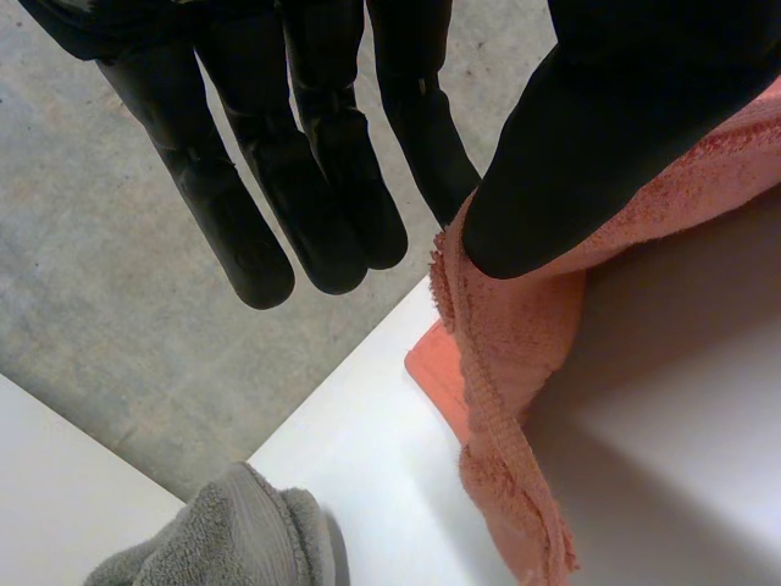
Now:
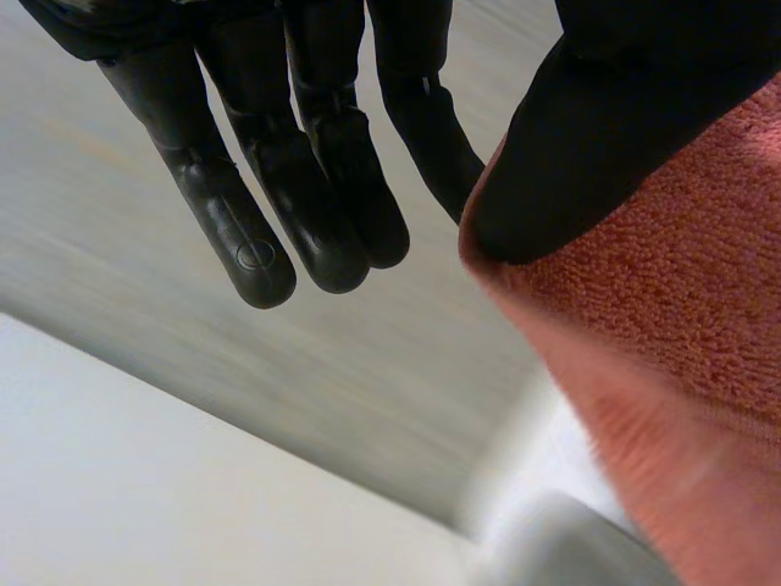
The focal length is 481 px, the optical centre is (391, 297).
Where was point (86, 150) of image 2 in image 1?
out of view
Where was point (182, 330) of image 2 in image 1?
out of view
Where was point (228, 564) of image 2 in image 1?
out of view
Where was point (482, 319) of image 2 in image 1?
[284, 325]
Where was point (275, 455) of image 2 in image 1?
[30, 409]
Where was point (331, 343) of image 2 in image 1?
[128, 311]
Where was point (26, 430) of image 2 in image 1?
out of view
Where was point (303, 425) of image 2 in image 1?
[75, 386]
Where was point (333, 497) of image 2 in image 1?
[82, 463]
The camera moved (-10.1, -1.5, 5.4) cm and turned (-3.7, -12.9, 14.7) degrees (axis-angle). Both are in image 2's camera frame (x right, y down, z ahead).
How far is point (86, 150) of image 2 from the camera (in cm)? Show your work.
In image 1: out of view, so can't triangulate
Depth by eye: about 51.9 cm
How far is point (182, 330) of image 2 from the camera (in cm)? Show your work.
In image 1: out of view, so can't triangulate
Depth by eye: about 56.3 cm
